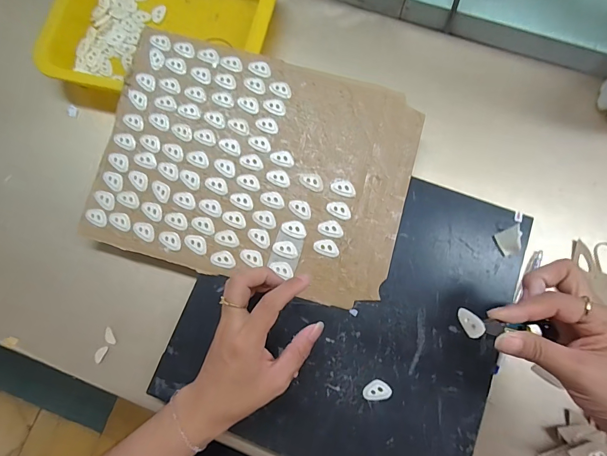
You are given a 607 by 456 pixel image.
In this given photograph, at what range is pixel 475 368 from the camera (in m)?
0.34

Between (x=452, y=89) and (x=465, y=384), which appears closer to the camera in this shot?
(x=465, y=384)

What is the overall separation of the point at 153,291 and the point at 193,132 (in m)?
0.18

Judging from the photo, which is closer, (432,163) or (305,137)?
(305,137)

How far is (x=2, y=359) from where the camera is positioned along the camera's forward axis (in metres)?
1.03

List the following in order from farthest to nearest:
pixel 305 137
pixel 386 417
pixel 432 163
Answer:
pixel 432 163, pixel 305 137, pixel 386 417

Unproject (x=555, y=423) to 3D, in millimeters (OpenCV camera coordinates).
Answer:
(245, 190, 352)

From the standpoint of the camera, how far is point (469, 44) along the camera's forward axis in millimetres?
450

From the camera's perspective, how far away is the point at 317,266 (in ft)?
1.19

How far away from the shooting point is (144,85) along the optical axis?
38.8cm

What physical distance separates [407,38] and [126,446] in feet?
1.76

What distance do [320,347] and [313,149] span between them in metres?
0.20

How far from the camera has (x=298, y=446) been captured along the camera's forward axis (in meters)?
0.33

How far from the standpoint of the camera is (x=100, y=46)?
443 millimetres

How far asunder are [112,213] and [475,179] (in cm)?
40.5

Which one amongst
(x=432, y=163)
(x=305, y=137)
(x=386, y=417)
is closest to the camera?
(x=386, y=417)

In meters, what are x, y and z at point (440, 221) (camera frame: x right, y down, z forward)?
(0.142, -0.007, 0.374)

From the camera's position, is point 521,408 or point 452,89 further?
point 452,89

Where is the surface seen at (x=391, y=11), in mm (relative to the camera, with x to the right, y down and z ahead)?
(110, -272, 452)

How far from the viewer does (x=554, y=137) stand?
43.1 cm

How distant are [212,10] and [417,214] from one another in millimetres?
367

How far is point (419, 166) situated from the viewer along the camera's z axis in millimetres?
414

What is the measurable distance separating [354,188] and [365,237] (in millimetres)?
52
